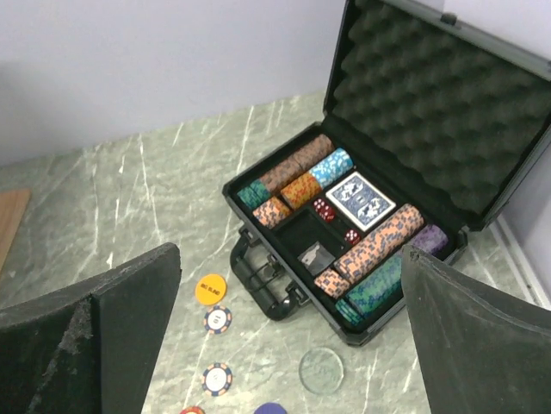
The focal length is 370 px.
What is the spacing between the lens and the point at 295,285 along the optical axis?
500 mm

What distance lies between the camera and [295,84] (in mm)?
745

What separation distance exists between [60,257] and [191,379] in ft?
1.090

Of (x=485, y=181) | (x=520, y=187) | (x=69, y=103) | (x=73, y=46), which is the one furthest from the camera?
(x=69, y=103)

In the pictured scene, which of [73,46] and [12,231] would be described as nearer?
[73,46]

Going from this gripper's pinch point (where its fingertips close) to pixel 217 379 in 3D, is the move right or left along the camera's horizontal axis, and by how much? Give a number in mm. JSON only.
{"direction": "left", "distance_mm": 81}

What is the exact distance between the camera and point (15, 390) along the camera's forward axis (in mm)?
69

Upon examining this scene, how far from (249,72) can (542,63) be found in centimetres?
48.7

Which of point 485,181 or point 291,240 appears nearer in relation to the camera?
point 485,181

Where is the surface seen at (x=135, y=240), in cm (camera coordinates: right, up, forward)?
(-23.7, -5.6, 65.3)

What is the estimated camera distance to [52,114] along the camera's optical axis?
2.405ft

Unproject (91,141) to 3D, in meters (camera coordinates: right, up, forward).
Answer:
(-0.379, 0.137, 0.799)

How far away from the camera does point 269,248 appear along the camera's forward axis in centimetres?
53.4

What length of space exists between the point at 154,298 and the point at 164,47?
620 millimetres

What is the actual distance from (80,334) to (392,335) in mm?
467

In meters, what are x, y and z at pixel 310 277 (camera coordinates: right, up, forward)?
(0.049, -0.096, 0.511)

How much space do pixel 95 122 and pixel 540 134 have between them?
0.753 m

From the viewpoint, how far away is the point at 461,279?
101 mm

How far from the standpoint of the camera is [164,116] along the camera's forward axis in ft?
2.531

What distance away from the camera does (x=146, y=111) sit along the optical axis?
757mm

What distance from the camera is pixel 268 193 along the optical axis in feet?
1.972

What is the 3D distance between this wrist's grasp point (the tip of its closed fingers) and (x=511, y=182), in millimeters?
389

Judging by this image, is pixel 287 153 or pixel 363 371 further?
pixel 287 153

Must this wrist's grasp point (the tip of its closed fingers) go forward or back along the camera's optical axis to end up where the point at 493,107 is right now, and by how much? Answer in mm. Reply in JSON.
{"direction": "forward", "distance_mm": 256}

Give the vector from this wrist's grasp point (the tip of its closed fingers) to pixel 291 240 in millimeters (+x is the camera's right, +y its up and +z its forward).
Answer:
(20, -33, 423)

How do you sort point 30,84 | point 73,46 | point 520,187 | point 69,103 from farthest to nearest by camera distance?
point 69,103 > point 30,84 > point 73,46 > point 520,187

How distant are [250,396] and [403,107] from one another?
0.439 m
